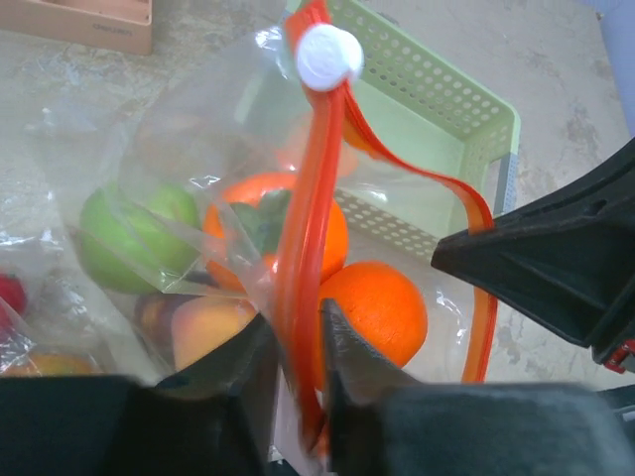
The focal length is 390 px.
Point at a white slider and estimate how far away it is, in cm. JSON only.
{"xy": [329, 55], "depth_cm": 12.1}
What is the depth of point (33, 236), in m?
0.31
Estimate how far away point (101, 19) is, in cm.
33.2
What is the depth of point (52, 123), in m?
0.33
